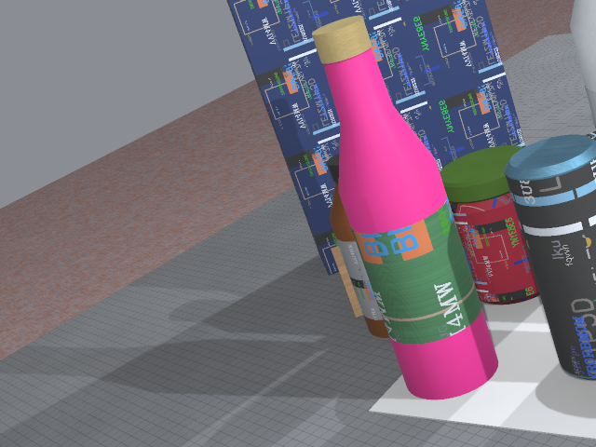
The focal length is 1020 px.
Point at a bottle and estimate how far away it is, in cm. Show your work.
Position in the image: (403, 226)
Edges: (335, 22), (460, 395)
Size in the image = sqrt((460 - 335)^2 + (395 - 22)^2) = 393 px
True size ≈ 23.4 cm
Depth = focal length * true size / size in the image = 1020 * 23.4 / 393 = 60.7 cm
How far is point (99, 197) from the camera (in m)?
4.571
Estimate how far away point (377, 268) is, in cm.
59.6
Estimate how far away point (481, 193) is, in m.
0.667
